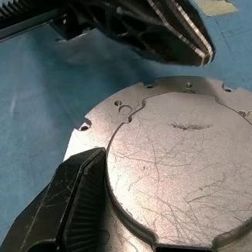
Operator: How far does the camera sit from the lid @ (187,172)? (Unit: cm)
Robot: About 9.4 cm
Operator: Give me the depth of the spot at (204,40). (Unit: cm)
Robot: About 10.5 cm
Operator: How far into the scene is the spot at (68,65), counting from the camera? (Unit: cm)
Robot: About 20.3 cm
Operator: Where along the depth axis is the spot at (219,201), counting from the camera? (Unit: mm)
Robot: About 88 mm
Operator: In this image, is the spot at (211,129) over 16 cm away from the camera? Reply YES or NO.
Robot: NO
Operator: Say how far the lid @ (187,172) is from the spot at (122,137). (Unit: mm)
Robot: About 25 mm
